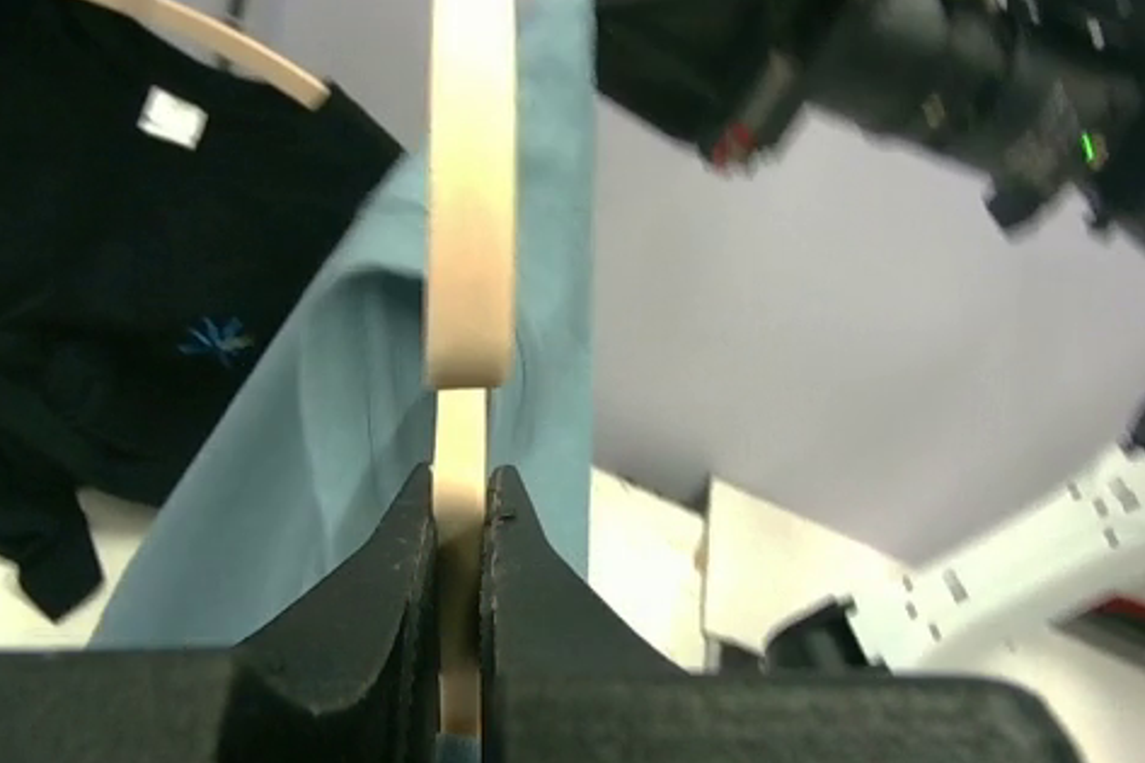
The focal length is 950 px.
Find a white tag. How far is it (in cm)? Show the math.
Pixel: (175, 122)
Edge pixels: (143, 107), (201, 130)
Apparent size = √((201 - 143)² + (130 - 107)²) = 62 px
True size ≈ 3.7 cm
Depth = focal length · true size / apparent size = 950 · 3.7 / 62 = 56.7 cm
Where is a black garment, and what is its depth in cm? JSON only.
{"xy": [15, 294], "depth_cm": 62.5}
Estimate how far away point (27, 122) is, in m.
0.58
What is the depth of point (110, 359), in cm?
64.1
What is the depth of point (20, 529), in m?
0.58
